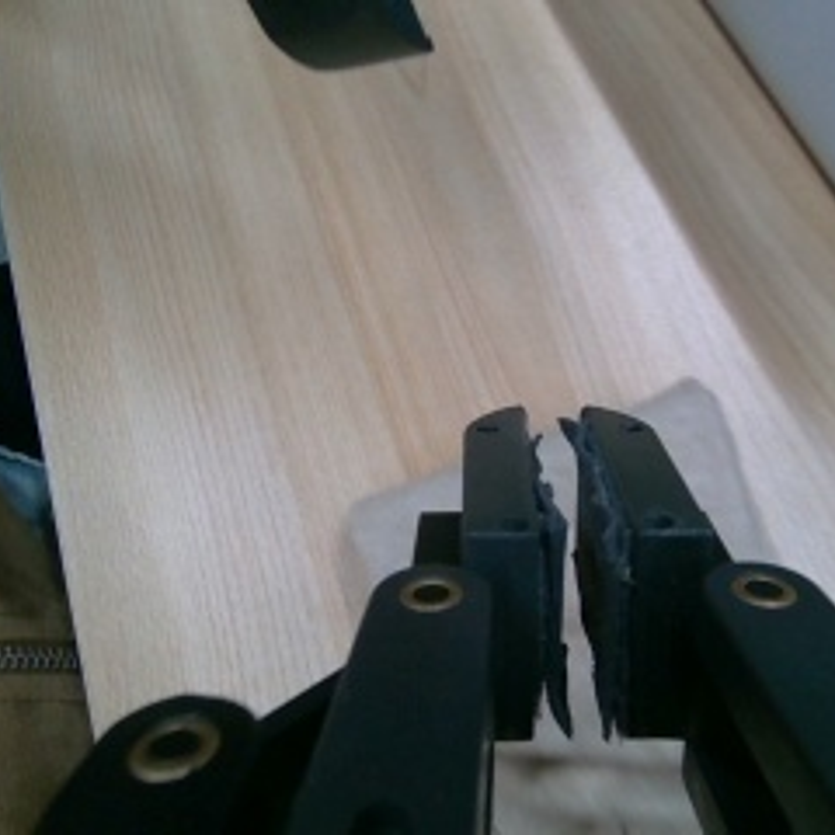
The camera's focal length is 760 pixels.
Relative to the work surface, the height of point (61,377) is 0.0 cm.
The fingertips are 7.0 cm off the work surface.
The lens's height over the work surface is 17.8 cm.
